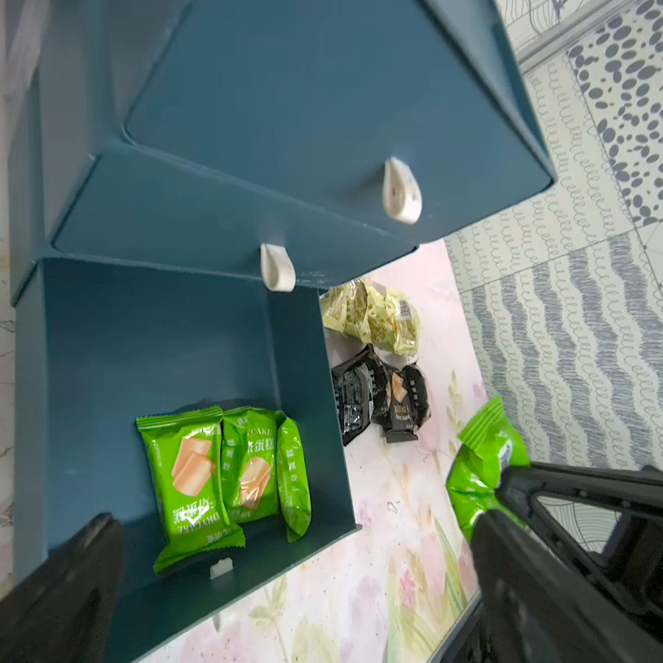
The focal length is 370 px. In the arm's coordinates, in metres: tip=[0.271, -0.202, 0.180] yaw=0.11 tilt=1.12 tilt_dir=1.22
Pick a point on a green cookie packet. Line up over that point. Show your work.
Green cookie packet: at (183, 438)
Where the gripper would land: (97, 530)
Offset right in the picture ~ 0.034 m
Offset up in the picture ~ 0.048 m
Picture right, in the arm's axes = (cos(yaw), sin(yaw)) = (cos(0.11), sin(0.11)) = (0.994, 0.110)
Picture up, in the arm's axes = (-sin(yaw), cos(yaw)) = (-0.110, 0.994)
Move = offset right * picture right + offset up * picture up = 0.034 * (0.994, 0.110) + 0.048 * (-0.110, 0.994) = (0.029, 0.051) m
Target = tip + move = (0.271, -0.202) + (0.029, 0.051) = (0.300, -0.151) m
Length of the move = sqrt(0.029**2 + 0.051**2) = 0.059 m
Lined up before moving (within 0.02 m)? 0.059 >= 0.02, so no
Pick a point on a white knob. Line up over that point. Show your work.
White knob: at (400, 183)
Where the gripper would land: (97, 530)
Offset right in the picture ~ 0.022 m
Offset up in the picture ~ 0.105 m
Picture right, in the arm's axes = (cos(yaw), sin(yaw)) = (cos(0.11), sin(0.11)) = (0.994, 0.110)
Picture up, in the arm's axes = (-sin(yaw), cos(yaw)) = (-0.110, 0.994)
Move = offset right * picture right + offset up * picture up = 0.022 * (0.994, 0.110) + 0.105 * (-0.110, 0.994) = (0.010, 0.107) m
Target = tip + move = (0.271, -0.202) + (0.010, 0.107) = (0.281, -0.095) m
Length of the move = sqrt(0.010**2 + 0.107**2) = 0.107 m
Lined up before moving (within 0.02 m)? 0.107 >= 0.02, so no
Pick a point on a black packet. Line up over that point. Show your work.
Black packet: at (359, 376)
Where the gripper would land: (97, 530)
Offset right in the picture ~ 0.191 m
Offset up in the picture ~ 0.118 m
Picture right, in the arm's axes = (cos(yaw), sin(yaw)) = (cos(0.11), sin(0.11)) = (0.994, 0.110)
Picture up, in the arm's axes = (-sin(yaw), cos(yaw)) = (-0.110, 0.994)
Move = offset right * picture right + offset up * picture up = 0.191 * (0.994, 0.110) + 0.118 * (-0.110, 0.994) = (0.177, 0.138) m
Target = tip + move = (0.271, -0.202) + (0.177, 0.138) = (0.448, -0.064) m
Length of the move = sqrt(0.177**2 + 0.138**2) = 0.224 m
Lined up before moving (within 0.02 m)? 0.224 >= 0.02, so no
